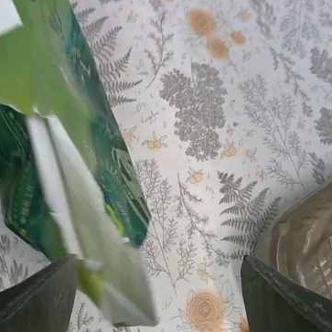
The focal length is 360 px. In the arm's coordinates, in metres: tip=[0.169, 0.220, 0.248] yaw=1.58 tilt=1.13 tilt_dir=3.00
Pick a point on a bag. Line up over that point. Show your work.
Bag: at (102, 277)
Going straight down, the gripper lands at: (94, 286)
Offset right in the picture: about -0.019 m, after correcting for the viewing angle (in raw pixels, the point is right of the landing spot)
Offset up in the picture: about -0.004 m
Picture right, in the arm's axes = (cos(yaw), sin(yaw)) = (cos(1.58), sin(1.58)) = (-0.009, 1.000)
Picture up, in the arm's axes = (-sin(yaw), cos(yaw)) = (-1.000, -0.009)
Move = offset right * picture right + offset up * picture up = -0.019 * (-0.009, 1.000) + (-0.004) * (-1.000, -0.009) = (0.004, -0.019) m
New position = tip + move = (0.169, 0.220) + (0.004, -0.019) = (0.173, 0.201) m
Length of the move = sqrt(0.004^2 + (-0.019)^2) = 0.019 m
Already lined up (within 0.02 m)? 0.019 < 0.02, so yes
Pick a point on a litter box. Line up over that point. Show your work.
Litter box: at (298, 241)
Going straight down, the gripper lands at: (94, 286)
Offset right in the picture: about 0.183 m
Offset up in the picture: about 0.042 m
Picture right, in the arm's axes = (cos(yaw), sin(yaw)) = (cos(1.58), sin(1.58)) = (-0.009, 1.000)
Picture up, in the arm's axes = (-sin(yaw), cos(yaw)) = (-1.000, -0.009)
Move = offset right * picture right + offset up * picture up = 0.183 * (-0.009, 1.000) + 0.042 * (-1.000, -0.009) = (-0.044, 0.183) m
New position = tip + move = (0.169, 0.220) + (-0.044, 0.183) = (0.125, 0.403) m
Length of the move = sqrt((-0.044)^2 + 0.183^2) = 0.188 m
Already lined up (within 0.02 m)? 0.188 >= 0.02, so no
